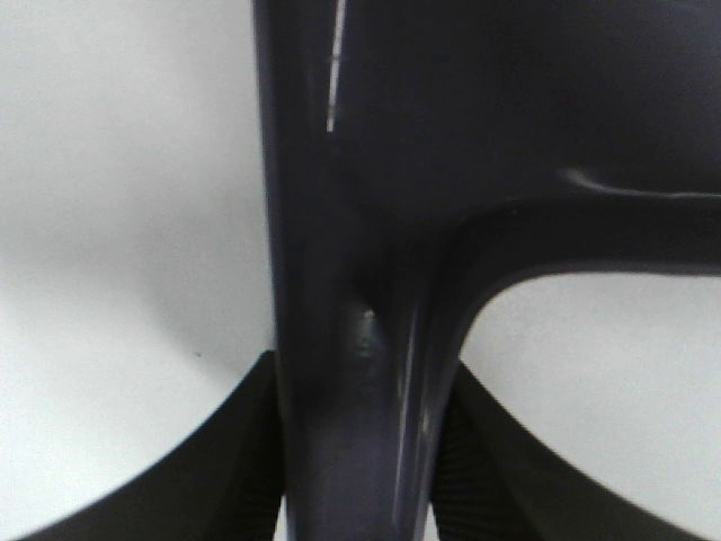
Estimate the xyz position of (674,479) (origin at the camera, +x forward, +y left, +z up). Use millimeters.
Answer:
(134, -75, -56)

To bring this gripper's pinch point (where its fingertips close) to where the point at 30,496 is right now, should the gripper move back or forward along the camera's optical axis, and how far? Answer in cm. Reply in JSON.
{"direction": "forward", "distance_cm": 2.2}

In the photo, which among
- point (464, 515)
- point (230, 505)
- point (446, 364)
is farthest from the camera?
point (446, 364)

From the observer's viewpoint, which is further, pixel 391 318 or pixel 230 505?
pixel 391 318

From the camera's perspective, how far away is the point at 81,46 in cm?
8.8

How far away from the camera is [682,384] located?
119 millimetres

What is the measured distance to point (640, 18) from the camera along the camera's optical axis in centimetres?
9.2

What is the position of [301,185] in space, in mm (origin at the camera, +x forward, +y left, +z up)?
(108, 11, 12)

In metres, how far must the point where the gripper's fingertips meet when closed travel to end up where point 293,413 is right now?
0.016

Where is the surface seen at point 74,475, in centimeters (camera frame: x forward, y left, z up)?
(13.8, 7.0, -5.6)

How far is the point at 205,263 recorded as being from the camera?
108 millimetres

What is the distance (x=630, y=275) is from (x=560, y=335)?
1.8 centimetres

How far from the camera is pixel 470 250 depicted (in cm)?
11.3

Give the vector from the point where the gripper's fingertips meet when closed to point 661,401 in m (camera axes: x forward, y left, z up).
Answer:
(0.001, -0.066, -0.002)

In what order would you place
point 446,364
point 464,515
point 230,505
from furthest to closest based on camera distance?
point 446,364, point 464,515, point 230,505

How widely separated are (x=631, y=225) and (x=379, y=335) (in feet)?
0.180

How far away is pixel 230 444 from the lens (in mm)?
81

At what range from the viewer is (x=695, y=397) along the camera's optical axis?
0.121m

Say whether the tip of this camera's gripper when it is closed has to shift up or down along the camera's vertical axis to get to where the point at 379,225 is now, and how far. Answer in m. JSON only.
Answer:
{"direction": "up", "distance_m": 0.036}

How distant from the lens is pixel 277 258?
112 mm

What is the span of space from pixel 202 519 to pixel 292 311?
0.058 m

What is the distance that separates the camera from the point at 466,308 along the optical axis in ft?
0.389

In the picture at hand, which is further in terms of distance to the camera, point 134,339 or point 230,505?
point 134,339

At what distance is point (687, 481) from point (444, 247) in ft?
0.282

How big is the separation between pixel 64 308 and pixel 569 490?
9.8 cm

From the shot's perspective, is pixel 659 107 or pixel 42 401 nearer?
pixel 659 107
